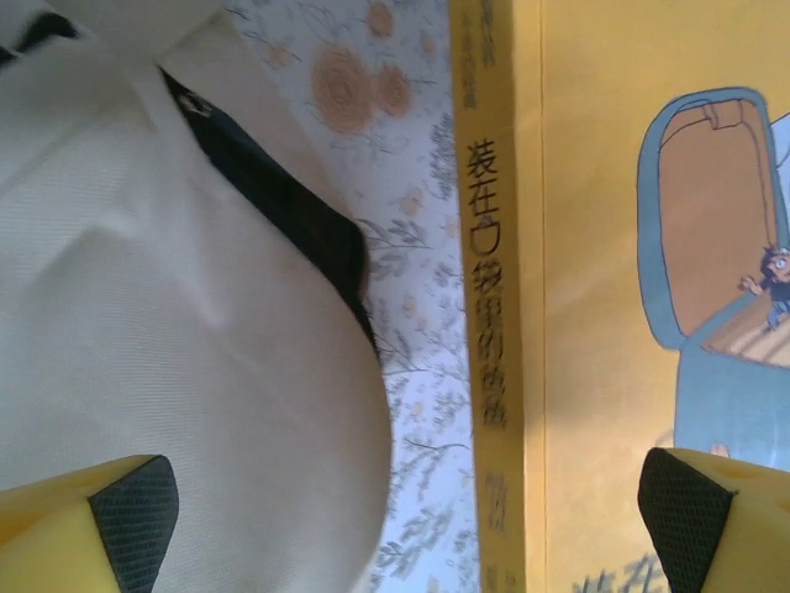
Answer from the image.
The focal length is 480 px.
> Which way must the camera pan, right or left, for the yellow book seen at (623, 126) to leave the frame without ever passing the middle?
left
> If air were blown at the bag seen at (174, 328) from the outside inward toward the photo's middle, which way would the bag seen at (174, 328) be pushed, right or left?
right
